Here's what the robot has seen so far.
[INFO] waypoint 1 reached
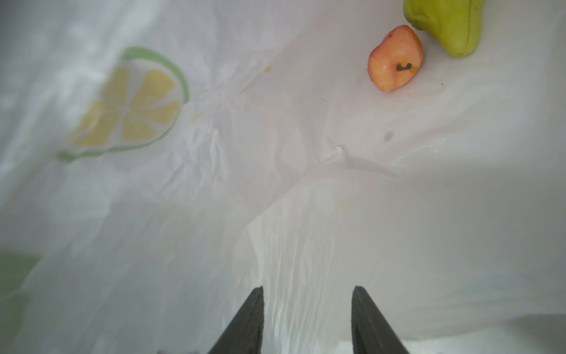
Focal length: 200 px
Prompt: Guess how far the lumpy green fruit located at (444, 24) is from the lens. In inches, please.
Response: 6.8 inches

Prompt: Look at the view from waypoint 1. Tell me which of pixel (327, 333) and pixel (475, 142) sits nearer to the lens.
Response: pixel (475, 142)

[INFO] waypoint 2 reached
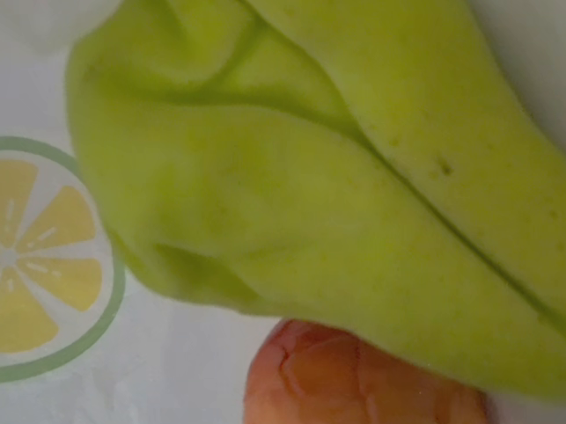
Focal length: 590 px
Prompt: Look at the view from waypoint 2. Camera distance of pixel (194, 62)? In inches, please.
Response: 3.0 inches

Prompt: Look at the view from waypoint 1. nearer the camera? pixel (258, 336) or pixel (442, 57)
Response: pixel (258, 336)

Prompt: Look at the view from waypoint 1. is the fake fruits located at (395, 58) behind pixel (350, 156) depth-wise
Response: no

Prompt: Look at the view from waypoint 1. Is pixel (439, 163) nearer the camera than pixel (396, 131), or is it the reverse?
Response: pixel (439, 163)

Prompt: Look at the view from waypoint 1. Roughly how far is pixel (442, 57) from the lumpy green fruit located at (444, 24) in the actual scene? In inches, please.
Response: 1.1 inches

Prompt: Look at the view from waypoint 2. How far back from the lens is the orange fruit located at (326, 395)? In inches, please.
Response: 3.6 inches

